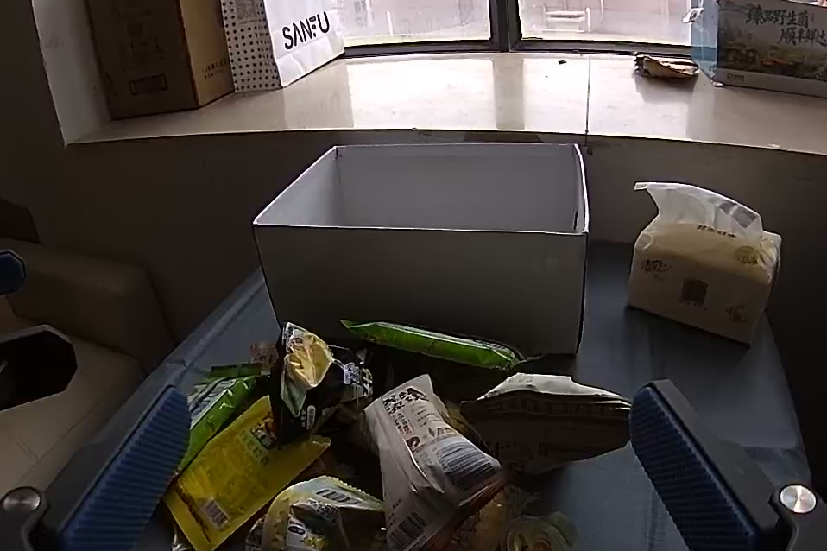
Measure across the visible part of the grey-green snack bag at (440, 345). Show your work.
Physical span ≈ 13.8 cm
Endpoints: (344, 328), (523, 361)
Apparent span = √((523 - 344)² + (361 - 328)²) = 182 px
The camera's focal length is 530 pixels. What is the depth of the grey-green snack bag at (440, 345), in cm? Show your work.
Distance = focal length × physical span / apparent span = 530 × 13.8 / 182 = 40.2 cm
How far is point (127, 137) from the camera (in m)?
0.806
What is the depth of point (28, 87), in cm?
82.9
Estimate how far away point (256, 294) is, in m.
0.578
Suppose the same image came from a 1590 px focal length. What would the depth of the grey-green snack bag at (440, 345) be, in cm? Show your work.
Distance = focal length × physical span / apparent span = 1590 × 13.8 / 182 = 120.6 cm
